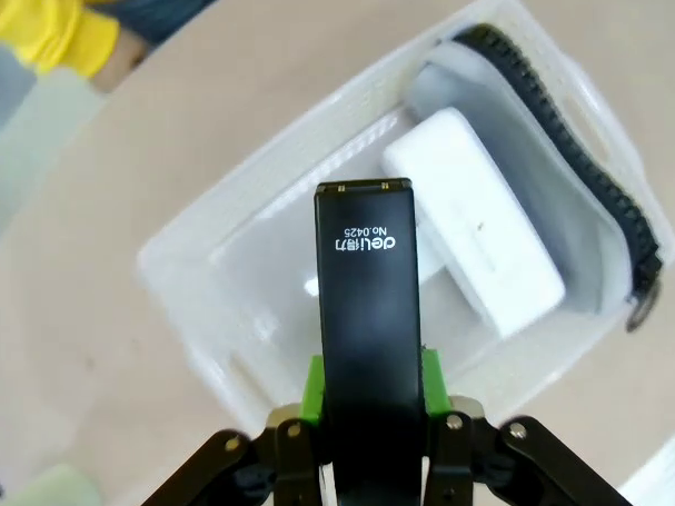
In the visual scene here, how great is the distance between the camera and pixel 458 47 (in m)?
0.203

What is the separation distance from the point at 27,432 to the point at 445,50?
20.81 inches

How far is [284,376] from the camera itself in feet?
0.993

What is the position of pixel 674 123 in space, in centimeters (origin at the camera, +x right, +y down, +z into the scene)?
(32.6, -13.2, 27.8)

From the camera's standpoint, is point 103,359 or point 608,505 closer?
point 608,505

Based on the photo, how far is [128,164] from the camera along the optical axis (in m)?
0.308

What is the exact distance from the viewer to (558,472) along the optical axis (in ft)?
0.252

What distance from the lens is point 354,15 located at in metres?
0.296

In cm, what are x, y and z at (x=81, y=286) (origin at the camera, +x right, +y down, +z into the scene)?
(-23.1, 2.7, 31.2)

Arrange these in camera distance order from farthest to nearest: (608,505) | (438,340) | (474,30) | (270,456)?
(438,340) → (474,30) → (270,456) → (608,505)

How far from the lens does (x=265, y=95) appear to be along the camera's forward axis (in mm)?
301

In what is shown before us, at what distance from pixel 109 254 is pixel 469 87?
30.5 centimetres

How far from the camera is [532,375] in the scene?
0.292m

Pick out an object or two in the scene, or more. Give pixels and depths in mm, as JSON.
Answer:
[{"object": "black stapler", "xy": [366, 321], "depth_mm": 112}]

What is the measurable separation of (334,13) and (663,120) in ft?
1.054

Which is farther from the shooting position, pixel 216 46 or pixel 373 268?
pixel 216 46

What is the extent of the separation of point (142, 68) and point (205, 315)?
0.230m

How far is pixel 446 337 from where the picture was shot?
0.965 ft
